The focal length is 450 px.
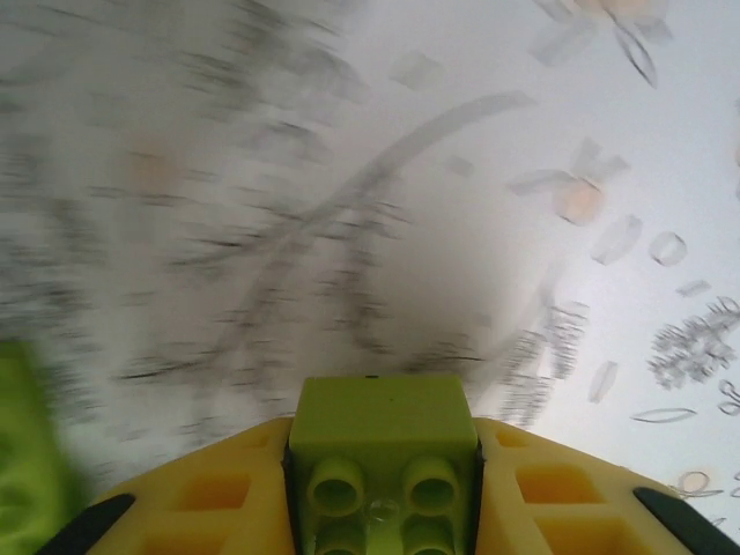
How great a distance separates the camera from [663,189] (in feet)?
0.299

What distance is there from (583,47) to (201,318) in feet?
0.315

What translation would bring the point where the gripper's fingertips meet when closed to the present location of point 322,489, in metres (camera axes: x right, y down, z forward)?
(-0.010, 0.000, -0.021)

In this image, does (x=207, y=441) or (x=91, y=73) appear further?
(x=207, y=441)

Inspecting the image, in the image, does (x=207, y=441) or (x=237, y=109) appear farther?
(x=207, y=441)

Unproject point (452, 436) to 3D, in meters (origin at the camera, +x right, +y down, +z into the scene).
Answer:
(0.013, 0.026, 0.073)

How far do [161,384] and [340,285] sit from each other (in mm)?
51

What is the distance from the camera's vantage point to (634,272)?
9.7 cm

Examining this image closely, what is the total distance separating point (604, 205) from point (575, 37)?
3.3cm

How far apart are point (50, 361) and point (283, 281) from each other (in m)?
0.061

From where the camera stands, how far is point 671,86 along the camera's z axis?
8.5 cm

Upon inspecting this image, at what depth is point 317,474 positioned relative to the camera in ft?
0.239

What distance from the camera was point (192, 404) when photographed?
110mm

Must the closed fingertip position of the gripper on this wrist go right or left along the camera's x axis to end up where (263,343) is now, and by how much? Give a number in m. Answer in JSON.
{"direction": "left", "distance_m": 0.027}

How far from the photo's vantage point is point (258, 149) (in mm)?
90

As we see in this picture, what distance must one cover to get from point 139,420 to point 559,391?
103mm

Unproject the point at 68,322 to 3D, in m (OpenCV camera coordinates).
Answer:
(-0.071, 0.010, 0.103)

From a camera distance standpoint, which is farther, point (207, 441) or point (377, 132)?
point (207, 441)

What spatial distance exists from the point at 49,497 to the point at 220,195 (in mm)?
85

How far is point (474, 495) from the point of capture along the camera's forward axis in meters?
0.073

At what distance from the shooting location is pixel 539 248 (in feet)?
0.313

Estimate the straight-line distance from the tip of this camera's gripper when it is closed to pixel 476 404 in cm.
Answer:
2.7

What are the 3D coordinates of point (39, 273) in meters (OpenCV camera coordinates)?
(-0.075, -0.001, 0.100)

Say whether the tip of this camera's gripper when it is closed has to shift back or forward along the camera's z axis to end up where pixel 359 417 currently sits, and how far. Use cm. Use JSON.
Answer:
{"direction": "back", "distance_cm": 1.7}

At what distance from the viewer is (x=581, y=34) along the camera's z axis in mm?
83
